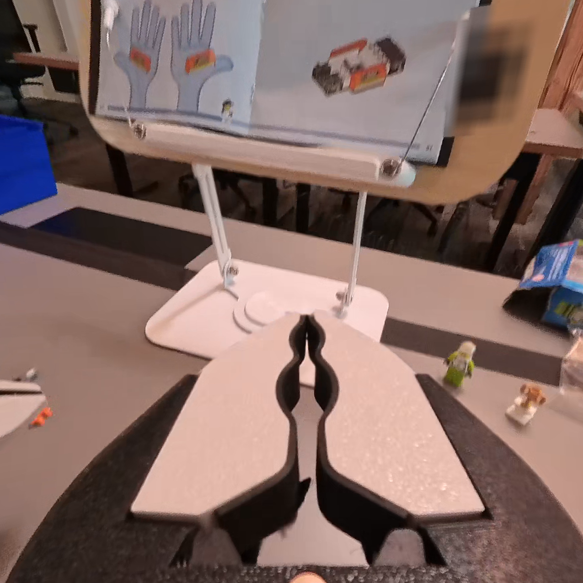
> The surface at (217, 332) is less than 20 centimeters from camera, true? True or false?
False
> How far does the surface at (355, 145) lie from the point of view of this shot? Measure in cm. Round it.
26 centimeters
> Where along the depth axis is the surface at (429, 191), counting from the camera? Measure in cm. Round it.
26 centimeters
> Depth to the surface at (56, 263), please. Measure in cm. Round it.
47 centimeters
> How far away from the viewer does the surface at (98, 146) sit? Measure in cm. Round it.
355 centimeters
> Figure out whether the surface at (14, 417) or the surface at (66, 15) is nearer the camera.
The surface at (14, 417)
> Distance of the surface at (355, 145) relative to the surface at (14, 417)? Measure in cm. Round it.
25 centimeters
